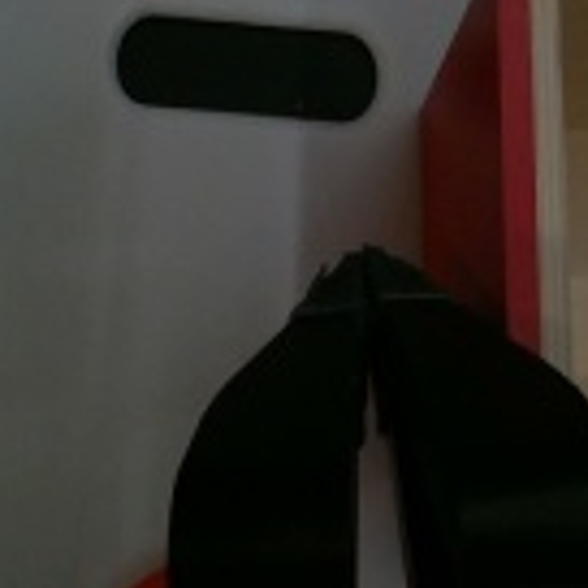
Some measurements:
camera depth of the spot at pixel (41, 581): 20.7 cm
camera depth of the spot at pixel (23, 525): 20.8 cm
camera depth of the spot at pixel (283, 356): 9.9 cm
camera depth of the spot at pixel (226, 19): 20.9 cm
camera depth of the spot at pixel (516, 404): 8.4 cm
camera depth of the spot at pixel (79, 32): 21.1 cm
